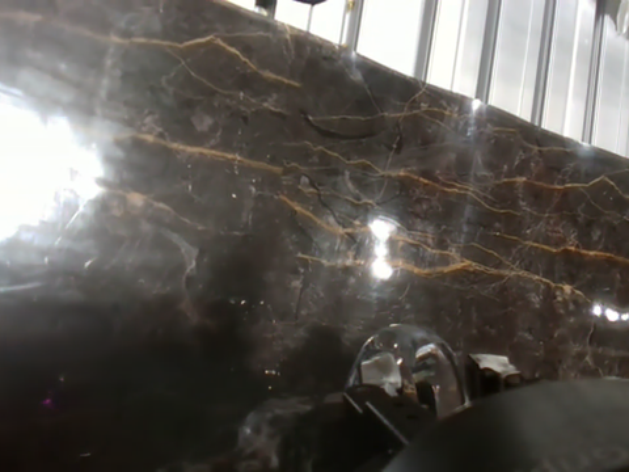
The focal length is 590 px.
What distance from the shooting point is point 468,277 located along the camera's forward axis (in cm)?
31.9

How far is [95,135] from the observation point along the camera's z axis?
0.754 feet

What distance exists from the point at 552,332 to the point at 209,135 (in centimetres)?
23.2

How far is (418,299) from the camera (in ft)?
0.992

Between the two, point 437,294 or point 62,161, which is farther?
point 437,294

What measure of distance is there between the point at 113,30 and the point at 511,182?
8.73 inches

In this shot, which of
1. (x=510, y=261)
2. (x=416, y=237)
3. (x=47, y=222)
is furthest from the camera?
(x=510, y=261)

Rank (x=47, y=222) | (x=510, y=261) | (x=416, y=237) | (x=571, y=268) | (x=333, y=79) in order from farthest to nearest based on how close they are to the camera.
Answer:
(x=571, y=268)
(x=510, y=261)
(x=416, y=237)
(x=333, y=79)
(x=47, y=222)

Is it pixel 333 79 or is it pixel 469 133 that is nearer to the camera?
pixel 333 79

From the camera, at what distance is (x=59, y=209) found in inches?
8.79

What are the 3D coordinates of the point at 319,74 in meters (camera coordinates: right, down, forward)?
(0.002, -0.075, 0.277)

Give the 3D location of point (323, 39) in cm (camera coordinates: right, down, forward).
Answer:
(0.4, -9.2, 27.9)

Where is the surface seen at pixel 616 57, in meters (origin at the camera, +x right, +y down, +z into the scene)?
(0.199, -0.118, 0.388)

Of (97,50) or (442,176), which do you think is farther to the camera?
(442,176)

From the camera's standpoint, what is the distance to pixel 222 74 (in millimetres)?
255

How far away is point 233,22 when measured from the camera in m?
0.258

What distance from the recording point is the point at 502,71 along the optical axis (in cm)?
33.8

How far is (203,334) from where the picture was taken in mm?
248

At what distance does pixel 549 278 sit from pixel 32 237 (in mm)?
276

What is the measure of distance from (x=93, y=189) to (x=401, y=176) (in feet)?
0.481

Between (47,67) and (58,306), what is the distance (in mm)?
88

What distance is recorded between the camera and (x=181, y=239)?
0.245m

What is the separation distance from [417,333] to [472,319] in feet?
0.127
